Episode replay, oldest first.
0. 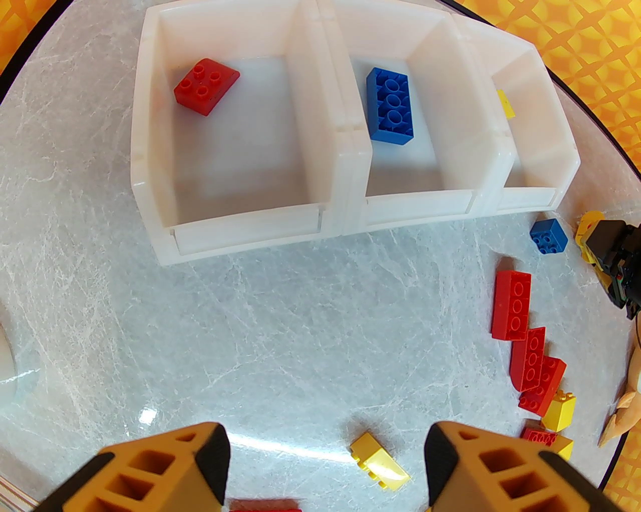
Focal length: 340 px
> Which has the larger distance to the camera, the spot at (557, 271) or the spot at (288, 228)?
the spot at (557, 271)
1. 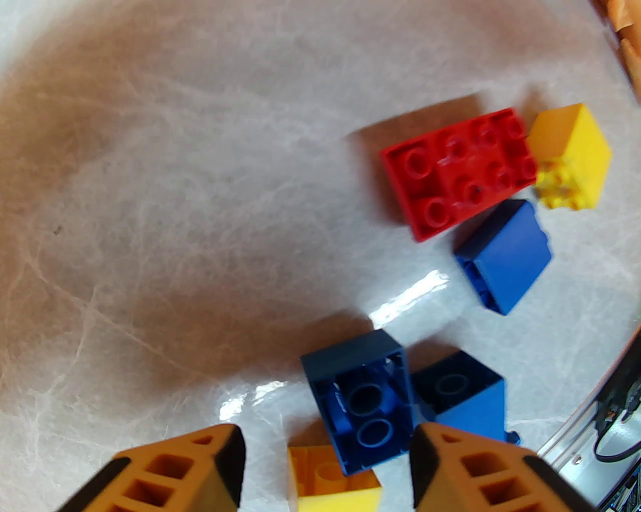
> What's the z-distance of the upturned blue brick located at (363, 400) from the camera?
4 inches
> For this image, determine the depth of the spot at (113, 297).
4 inches
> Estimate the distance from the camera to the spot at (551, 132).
4 inches
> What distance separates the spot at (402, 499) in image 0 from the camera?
10 inches
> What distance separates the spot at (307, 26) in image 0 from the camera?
7 inches
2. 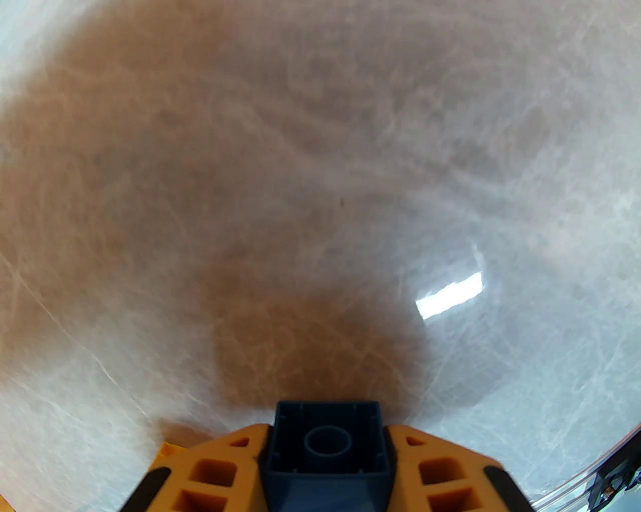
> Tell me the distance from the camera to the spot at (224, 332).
4 inches
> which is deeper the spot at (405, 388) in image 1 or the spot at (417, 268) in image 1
the spot at (417, 268) in image 1
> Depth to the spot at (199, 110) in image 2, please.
3 inches
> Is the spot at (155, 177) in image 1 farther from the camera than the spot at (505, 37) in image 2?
yes
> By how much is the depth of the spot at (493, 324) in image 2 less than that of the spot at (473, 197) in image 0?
6 inches
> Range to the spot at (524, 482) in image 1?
2 inches
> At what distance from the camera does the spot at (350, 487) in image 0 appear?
10 inches
